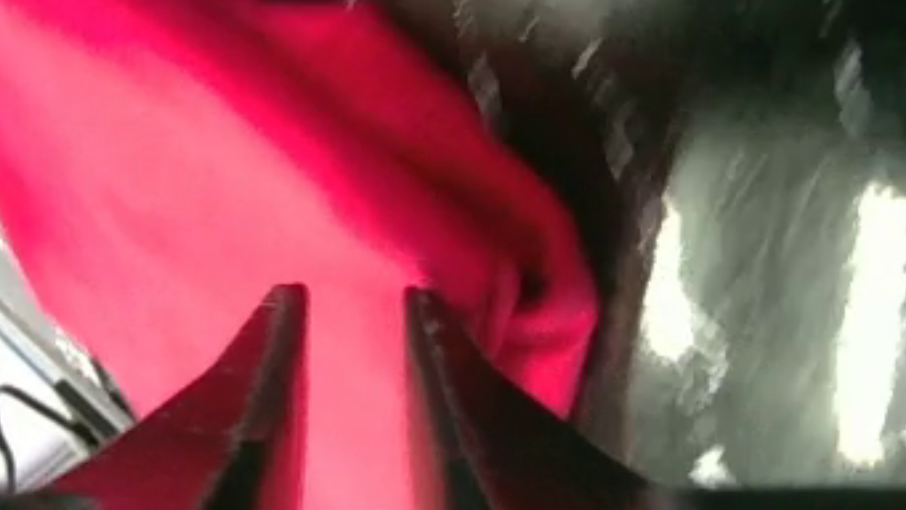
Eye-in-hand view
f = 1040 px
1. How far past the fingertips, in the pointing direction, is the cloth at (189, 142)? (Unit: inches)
about 1.4in
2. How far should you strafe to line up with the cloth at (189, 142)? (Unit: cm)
2.8cm left
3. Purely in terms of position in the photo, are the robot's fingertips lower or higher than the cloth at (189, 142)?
lower
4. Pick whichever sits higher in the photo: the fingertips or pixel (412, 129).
pixel (412, 129)
